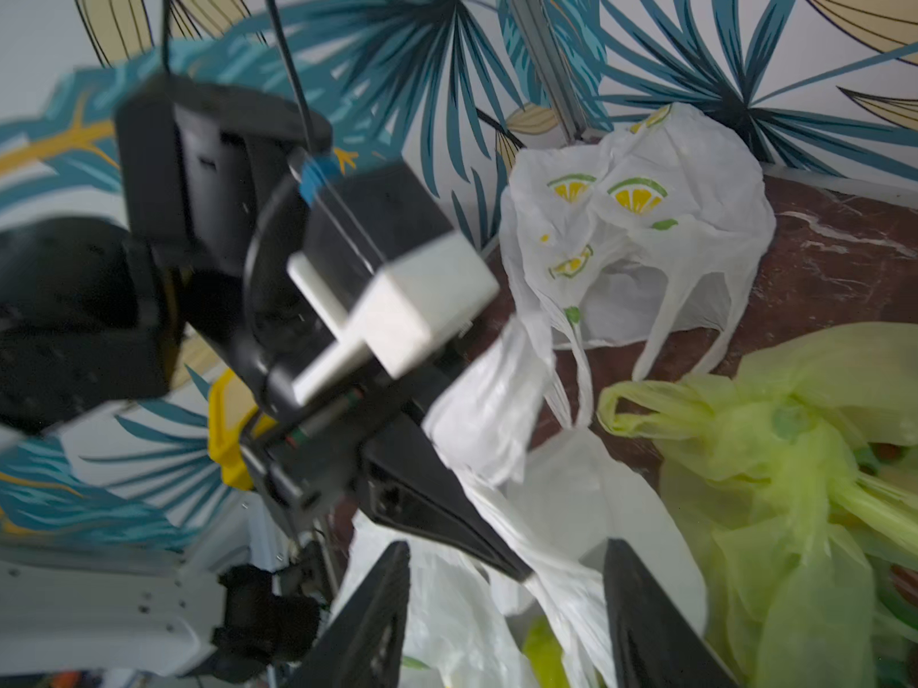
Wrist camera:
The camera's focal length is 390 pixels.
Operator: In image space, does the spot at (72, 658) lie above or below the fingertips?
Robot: below
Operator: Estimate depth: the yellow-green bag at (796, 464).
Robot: 20.8 cm
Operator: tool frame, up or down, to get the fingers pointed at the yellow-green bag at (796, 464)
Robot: down
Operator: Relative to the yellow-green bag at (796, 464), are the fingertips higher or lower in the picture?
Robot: lower
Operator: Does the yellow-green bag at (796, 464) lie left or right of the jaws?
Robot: right
